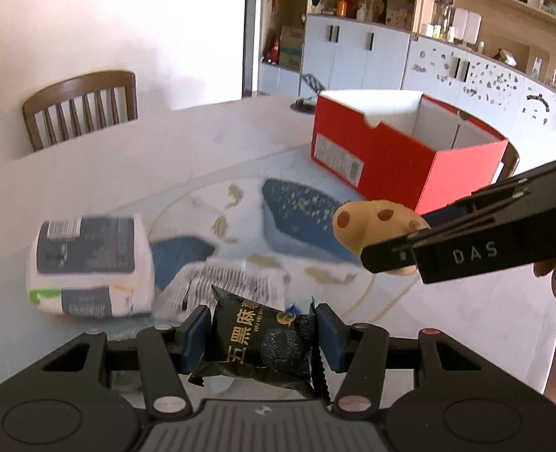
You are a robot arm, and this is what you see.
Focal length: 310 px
Prompt: What's the extra depth of point (x=300, y=55) beyond point (x=418, y=64)?
Response: approximately 768mm

Prompt: What's the extra depth of point (x=283, y=376) beyond point (x=168, y=371)?
Response: approximately 51mm

Prompt: What's the extra depth of point (x=461, y=151) beyond point (x=471, y=330)?
Response: approximately 67mm

Prompt: dist point (x=471, y=330) to point (x=461, y=151)?
Response: approximately 201mm

